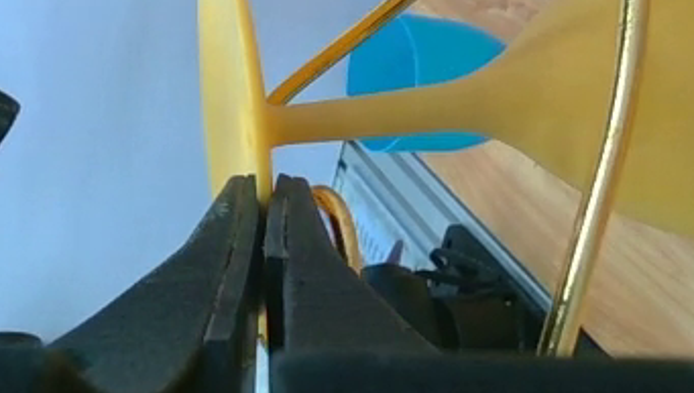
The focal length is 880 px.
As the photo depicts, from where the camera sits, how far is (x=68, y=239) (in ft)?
2.718

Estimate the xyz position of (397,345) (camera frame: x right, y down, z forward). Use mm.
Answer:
(5, 13, 82)

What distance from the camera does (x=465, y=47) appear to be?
0.481 metres

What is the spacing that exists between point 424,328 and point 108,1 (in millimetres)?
380

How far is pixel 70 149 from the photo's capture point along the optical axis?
778 mm

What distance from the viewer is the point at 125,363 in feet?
0.245

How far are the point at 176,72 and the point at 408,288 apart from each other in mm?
318

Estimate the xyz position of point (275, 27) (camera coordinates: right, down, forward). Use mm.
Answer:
(-66, -157, 795)

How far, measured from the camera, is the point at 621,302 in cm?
56.4

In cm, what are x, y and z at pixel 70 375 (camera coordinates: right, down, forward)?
(-1.3, 0.8, 4.1)

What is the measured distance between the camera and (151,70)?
770 millimetres

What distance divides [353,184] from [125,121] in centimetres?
23.5

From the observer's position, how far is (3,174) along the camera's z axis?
2.512ft

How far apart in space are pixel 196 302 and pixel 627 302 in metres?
0.507

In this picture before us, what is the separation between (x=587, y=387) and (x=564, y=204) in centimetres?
59.2

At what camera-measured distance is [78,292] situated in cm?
86.5

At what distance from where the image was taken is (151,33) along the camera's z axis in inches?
29.56
